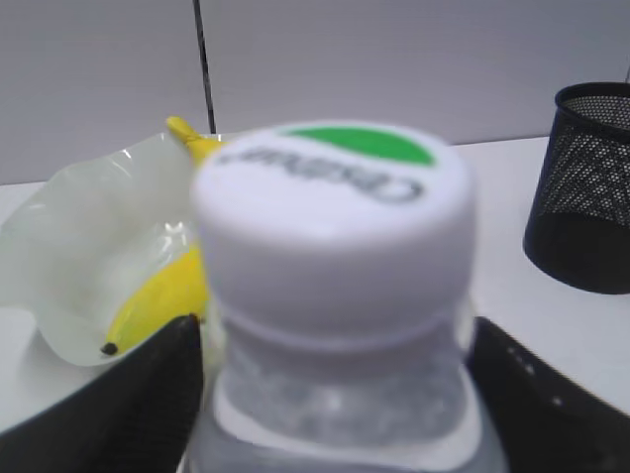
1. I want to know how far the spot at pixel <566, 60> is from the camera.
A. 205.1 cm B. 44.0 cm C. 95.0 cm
B
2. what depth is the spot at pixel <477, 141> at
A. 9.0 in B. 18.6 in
B
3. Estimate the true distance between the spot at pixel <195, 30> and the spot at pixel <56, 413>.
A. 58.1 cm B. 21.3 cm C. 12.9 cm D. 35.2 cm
D
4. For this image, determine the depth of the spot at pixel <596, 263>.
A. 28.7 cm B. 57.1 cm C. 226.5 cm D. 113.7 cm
A
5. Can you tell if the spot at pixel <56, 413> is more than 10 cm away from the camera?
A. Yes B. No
B
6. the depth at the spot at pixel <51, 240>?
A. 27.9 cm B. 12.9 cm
A
